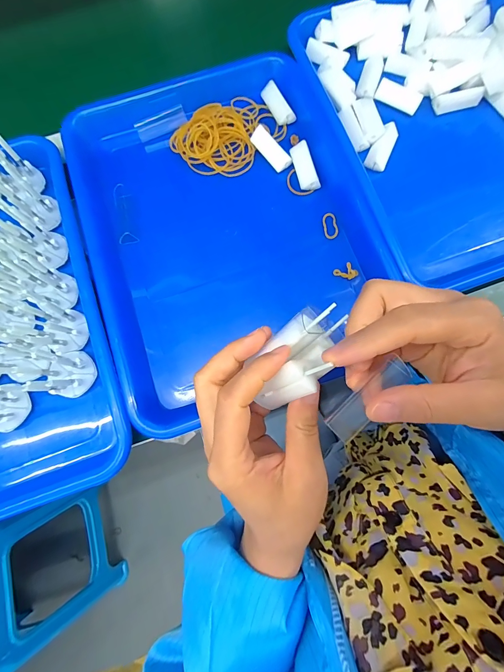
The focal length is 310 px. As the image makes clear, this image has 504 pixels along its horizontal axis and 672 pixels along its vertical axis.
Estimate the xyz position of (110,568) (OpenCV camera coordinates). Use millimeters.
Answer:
(-382, 628, 880)

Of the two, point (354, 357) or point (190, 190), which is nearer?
point (354, 357)

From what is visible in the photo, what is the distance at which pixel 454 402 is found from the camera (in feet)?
0.501

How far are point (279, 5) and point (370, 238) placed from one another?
5.337 ft

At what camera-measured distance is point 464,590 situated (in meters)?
0.177

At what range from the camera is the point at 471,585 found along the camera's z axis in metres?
0.179

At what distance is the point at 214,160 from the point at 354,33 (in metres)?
0.205

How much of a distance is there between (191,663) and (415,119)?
498mm

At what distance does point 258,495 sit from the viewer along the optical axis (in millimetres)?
171

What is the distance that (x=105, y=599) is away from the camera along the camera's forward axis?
1.265m

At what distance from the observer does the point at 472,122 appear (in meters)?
0.317

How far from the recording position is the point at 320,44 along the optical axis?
1.066 ft

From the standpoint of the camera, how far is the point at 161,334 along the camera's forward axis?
286 millimetres

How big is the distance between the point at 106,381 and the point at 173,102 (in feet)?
0.981

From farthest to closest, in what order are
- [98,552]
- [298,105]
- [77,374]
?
1. [98,552]
2. [298,105]
3. [77,374]

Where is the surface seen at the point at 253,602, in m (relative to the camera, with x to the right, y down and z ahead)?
(0.001, 0.163, 0.198)

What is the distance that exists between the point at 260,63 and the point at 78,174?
0.217 metres

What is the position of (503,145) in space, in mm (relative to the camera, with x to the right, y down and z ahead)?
(261, -198, 314)

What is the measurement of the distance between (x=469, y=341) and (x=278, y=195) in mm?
227

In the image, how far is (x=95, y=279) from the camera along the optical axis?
27.2 centimetres

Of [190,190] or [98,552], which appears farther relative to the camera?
[98,552]

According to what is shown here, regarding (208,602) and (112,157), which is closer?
(208,602)

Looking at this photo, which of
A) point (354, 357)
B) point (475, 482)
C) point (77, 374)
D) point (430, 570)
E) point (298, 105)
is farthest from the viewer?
point (298, 105)
